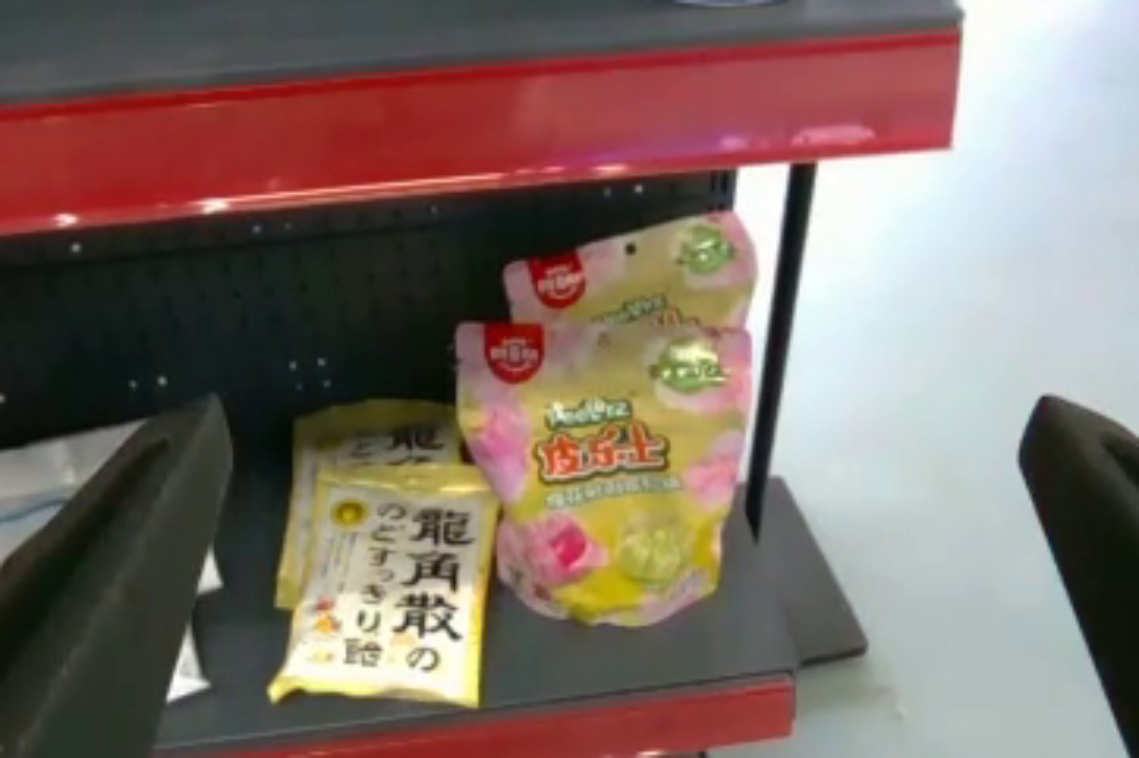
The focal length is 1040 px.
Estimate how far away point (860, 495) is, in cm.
147.8
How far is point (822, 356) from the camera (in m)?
1.680
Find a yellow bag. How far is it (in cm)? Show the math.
Location: (388, 614)
Edge pixels: (309, 576), (487, 595)
Apparent size = sqrt((487 - 309)**2 + (595 - 576)**2) = 179 px
Real size ~ 12.1 cm
Distance = focal length * real size / apparent size = 1040 * 12.1 / 179 = 70.3 cm
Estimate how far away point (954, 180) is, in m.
1.982
